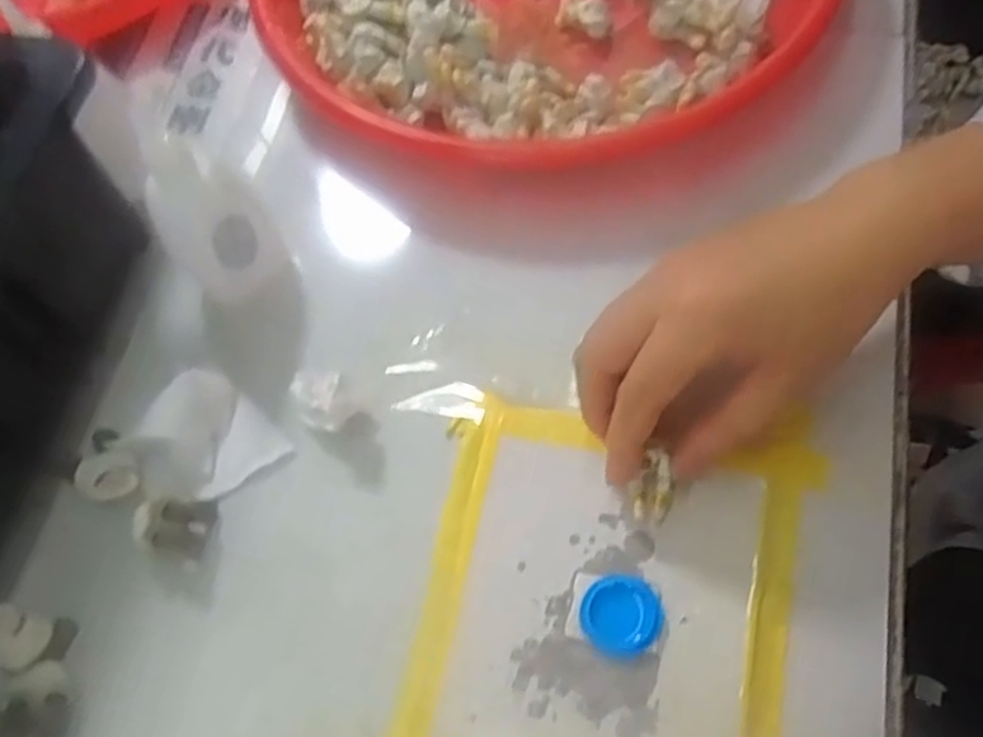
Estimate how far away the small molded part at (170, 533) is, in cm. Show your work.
Opposite edges: (132, 522), (217, 522)
Actual span: about 3.3 cm
Apparent span = 217 - 132 = 85 px
Focal length: about 820 px
Depth = focal length * actual span / apparent span = 820 * 3.3 / 85 = 31.8 cm
